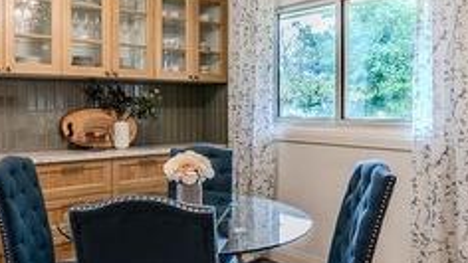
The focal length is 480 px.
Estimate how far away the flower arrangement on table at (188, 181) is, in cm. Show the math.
Edges: (188, 149), (188, 204)
Actual size ≈ 24.4 cm
Apparent size = 204 - 149 = 55 px
Depth = focal length × actual size / apparent size = 480 × 24.4 / 55 = 212.9 cm
